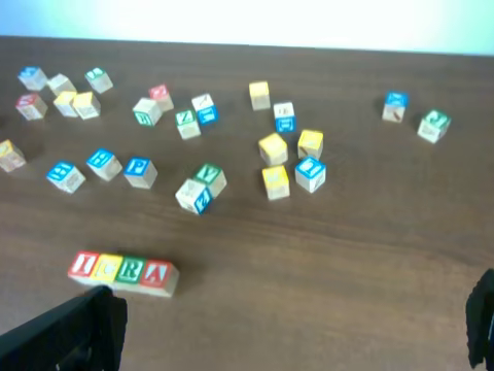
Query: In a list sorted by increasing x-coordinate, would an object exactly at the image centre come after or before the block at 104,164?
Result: after
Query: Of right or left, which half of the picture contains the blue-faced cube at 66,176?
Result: left
